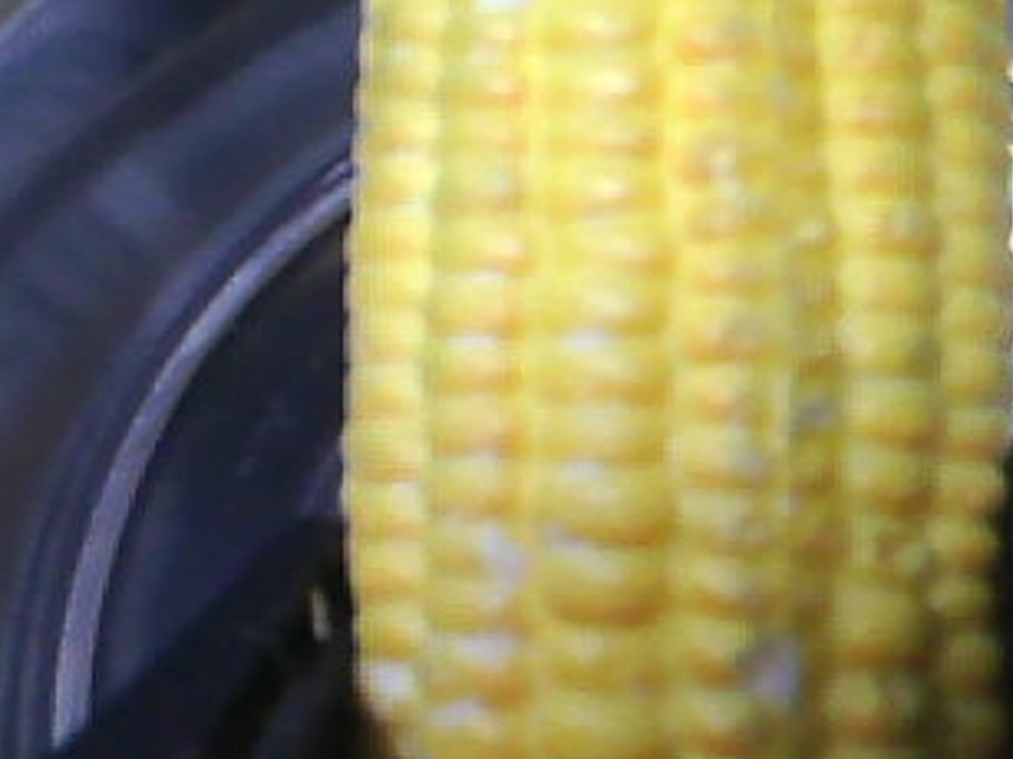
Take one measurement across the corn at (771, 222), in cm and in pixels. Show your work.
Real span ≈ 4.2 cm
Opposite edges: (355, 231), (1005, 217)
Apparent span = √((1005 − 355)² + (231 − 217)²) = 650 px
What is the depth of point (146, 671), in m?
0.09
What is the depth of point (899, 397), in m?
0.10
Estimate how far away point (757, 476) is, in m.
0.09
